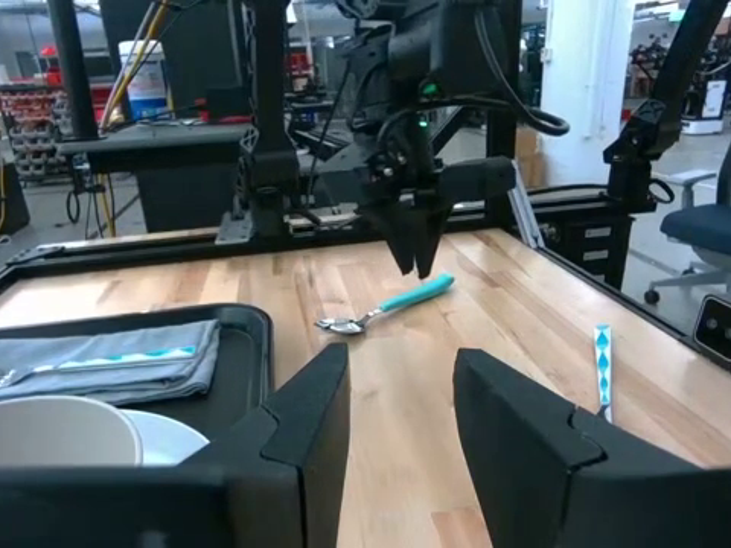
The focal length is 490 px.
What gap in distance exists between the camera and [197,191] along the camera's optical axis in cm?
146.0

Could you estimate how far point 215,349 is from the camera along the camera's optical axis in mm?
453

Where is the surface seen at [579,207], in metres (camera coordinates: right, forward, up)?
(0.357, 0.829, 0.111)

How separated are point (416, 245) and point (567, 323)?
0.182m

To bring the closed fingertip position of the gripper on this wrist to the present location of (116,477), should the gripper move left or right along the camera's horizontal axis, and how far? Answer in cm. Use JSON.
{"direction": "left", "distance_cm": 2.6}

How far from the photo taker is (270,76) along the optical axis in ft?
2.042

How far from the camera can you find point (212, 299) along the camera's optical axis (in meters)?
0.586

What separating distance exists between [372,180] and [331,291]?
244 millimetres

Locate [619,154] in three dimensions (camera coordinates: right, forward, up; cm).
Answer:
(43.3, 84.7, 20.4)

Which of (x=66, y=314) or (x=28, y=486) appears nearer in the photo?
(x=28, y=486)

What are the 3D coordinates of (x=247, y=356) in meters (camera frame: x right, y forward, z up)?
(-0.110, 0.455, -0.077)

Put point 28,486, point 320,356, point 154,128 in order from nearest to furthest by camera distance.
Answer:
point 28,486, point 320,356, point 154,128

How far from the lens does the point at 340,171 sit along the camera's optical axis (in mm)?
388

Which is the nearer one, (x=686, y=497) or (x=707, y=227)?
(x=686, y=497)

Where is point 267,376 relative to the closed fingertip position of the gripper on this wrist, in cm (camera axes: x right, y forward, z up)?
(-9.0, 29.6, -6.5)

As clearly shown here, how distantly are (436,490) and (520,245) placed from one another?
487 mm

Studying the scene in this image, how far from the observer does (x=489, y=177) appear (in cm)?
36.7

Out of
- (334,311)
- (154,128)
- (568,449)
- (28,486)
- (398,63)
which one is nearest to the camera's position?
(28,486)

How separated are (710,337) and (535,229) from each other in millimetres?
333

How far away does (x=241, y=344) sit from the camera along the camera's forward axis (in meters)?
0.476

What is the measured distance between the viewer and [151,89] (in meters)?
1.299

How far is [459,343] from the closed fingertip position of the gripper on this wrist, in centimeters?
37.1

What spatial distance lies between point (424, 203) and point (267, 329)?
190mm

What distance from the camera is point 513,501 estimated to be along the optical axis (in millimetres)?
75

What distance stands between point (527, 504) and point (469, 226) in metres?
0.747

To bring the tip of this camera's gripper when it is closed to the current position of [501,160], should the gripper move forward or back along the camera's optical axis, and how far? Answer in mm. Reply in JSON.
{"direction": "forward", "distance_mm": 272}

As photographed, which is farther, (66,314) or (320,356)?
(66,314)
